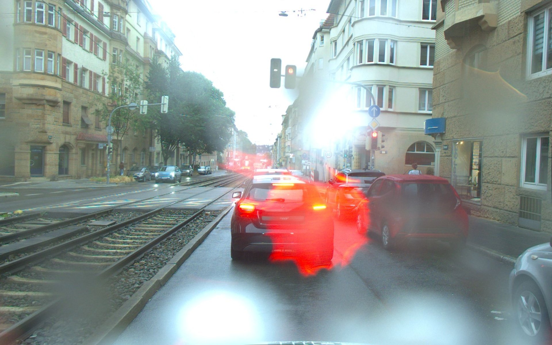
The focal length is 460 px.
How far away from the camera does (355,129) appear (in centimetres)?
3643

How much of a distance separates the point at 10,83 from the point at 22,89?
4.11ft

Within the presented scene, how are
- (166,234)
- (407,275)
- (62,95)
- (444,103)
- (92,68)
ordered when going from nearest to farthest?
(407,275) < (166,234) < (444,103) < (62,95) < (92,68)

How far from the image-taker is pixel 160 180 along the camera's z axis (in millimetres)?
42831

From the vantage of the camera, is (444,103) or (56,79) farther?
(56,79)

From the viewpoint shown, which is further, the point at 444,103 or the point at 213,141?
the point at 213,141

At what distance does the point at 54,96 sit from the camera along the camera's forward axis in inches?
1343

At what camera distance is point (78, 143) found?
3962cm

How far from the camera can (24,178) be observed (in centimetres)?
3387

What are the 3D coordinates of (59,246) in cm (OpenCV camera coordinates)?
(-398, 132, 835)

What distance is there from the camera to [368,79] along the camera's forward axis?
34105 mm

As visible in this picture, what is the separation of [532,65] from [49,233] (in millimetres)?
12774

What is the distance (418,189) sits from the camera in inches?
358

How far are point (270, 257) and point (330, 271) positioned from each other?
112cm

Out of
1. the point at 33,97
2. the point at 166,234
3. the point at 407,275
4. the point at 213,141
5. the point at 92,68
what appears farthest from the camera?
the point at 213,141

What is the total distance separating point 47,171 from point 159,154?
35.9 meters

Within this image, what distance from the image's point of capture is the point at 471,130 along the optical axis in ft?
52.0

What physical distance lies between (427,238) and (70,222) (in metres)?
9.10

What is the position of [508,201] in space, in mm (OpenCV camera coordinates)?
(6529, 859, 13298)

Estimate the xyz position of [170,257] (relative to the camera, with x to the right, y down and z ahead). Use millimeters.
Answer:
(-1892, 1436, 8001)

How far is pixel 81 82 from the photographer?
131 feet

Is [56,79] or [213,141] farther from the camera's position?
[213,141]

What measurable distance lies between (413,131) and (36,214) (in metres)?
27.3
